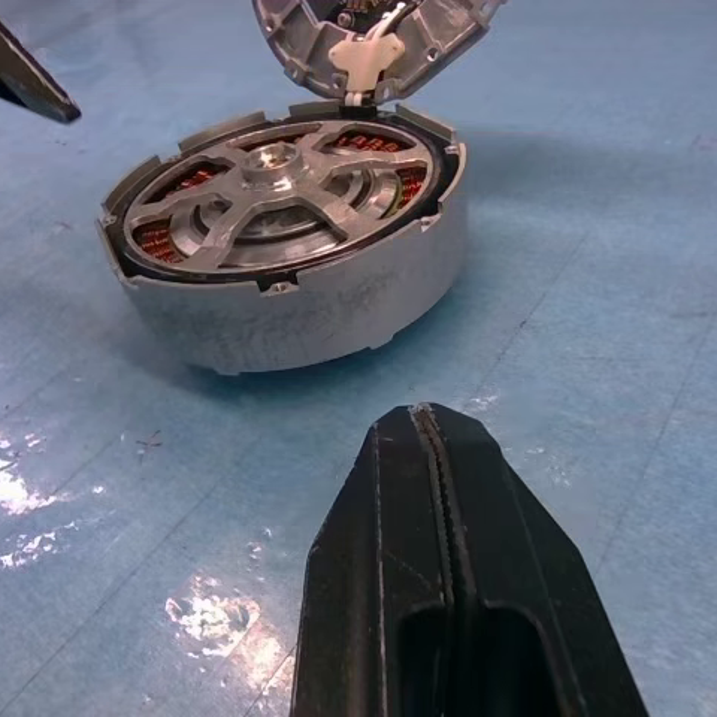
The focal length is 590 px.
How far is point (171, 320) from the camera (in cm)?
13.2
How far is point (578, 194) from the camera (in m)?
0.18
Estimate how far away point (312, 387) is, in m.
0.14
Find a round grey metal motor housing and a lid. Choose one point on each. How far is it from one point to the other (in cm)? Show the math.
Round grey metal motor housing: pixel (305, 235), depth ≈ 13.7 cm
Lid: pixel (351, 51), depth ≈ 17.4 cm
Gap across the image ≈ 6.3 cm
Depth gap = 17.4 − 13.7 = 3.7 cm
Distance = √(gap across the image² + depth gap²) = √(6.3² + 3.7²) = 7.3 cm
